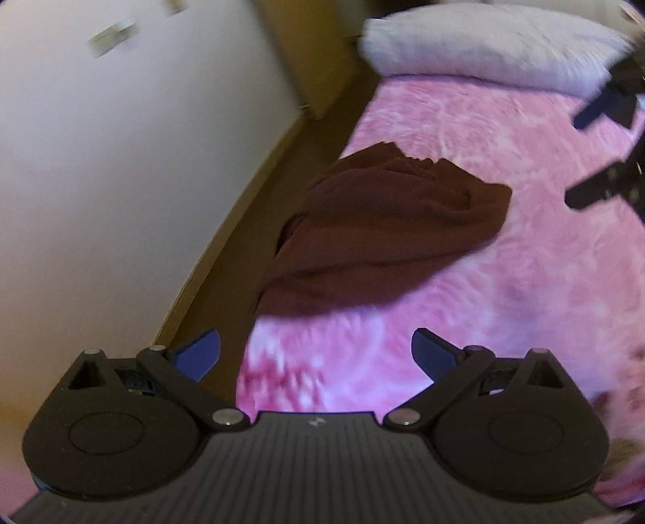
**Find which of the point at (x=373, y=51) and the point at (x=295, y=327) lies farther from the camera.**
point at (x=373, y=51)

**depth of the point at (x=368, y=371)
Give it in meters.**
0.289

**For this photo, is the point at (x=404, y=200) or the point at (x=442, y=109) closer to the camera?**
point at (x=404, y=200)

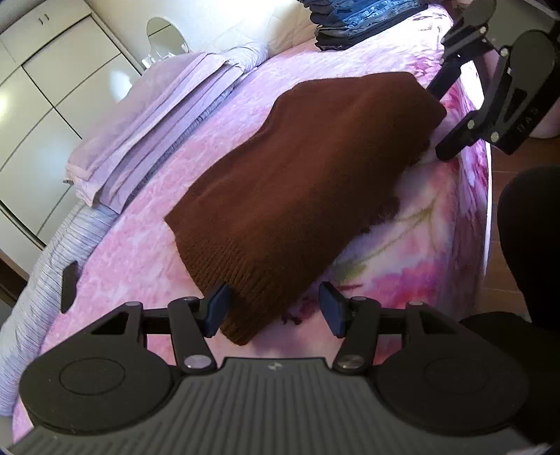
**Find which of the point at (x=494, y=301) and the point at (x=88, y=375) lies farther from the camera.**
point at (x=494, y=301)

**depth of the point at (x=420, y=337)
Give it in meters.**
0.066

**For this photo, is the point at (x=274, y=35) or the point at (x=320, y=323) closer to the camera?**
point at (x=320, y=323)

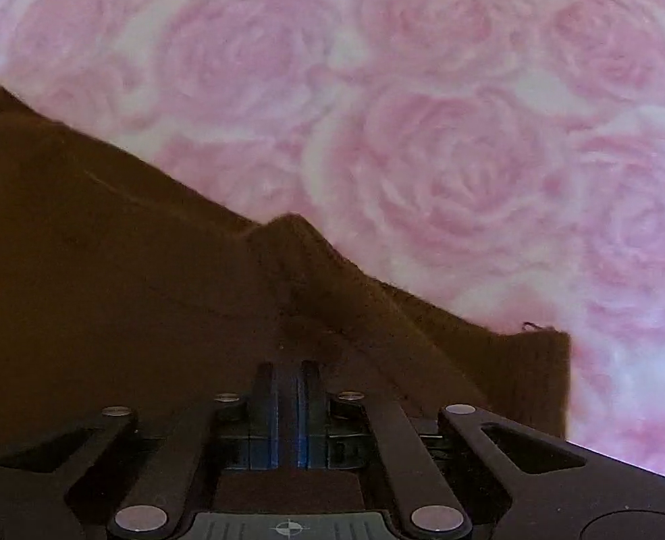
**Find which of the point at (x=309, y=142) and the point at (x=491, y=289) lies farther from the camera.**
point at (x=309, y=142)

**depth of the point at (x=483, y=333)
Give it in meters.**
0.196

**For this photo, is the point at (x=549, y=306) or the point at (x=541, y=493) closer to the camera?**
point at (x=541, y=493)

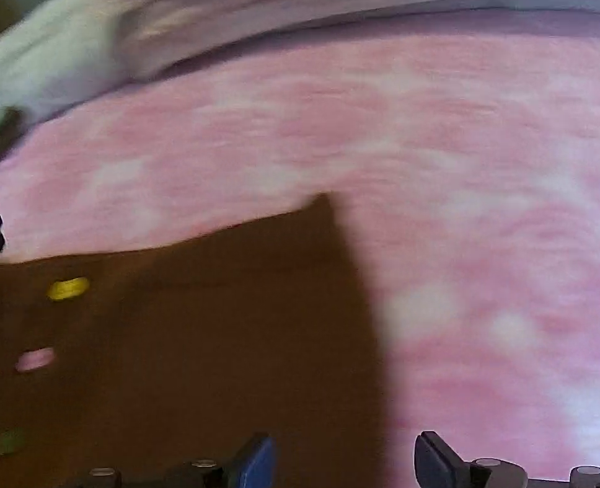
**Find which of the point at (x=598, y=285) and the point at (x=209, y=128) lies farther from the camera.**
point at (x=209, y=128)

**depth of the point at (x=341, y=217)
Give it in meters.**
0.285

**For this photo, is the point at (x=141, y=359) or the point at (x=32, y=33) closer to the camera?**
point at (x=141, y=359)

